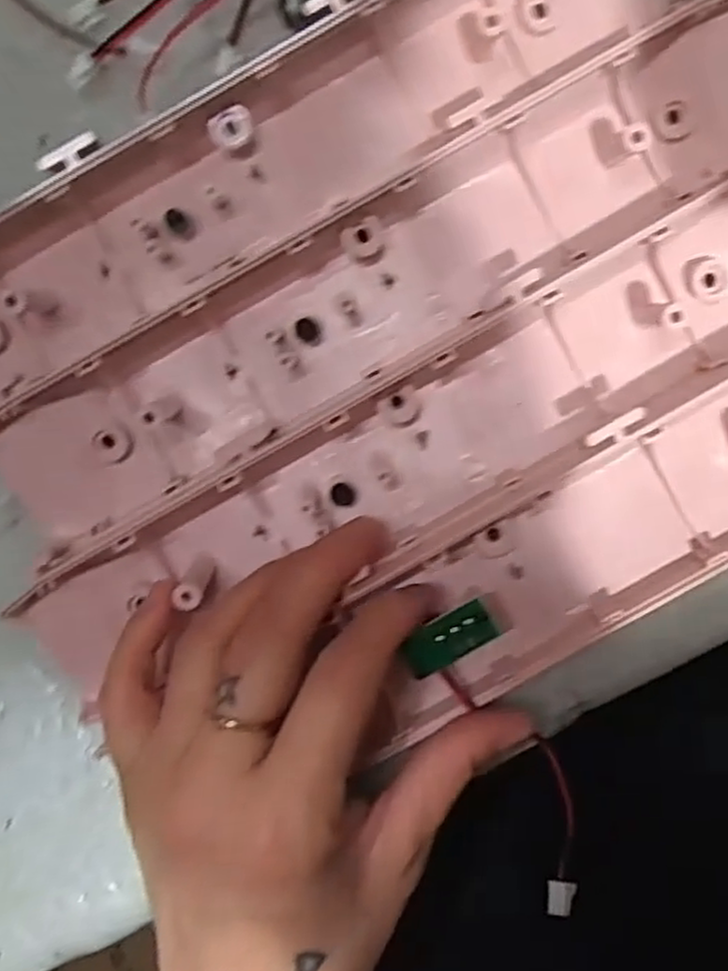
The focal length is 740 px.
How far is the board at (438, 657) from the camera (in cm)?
23.3
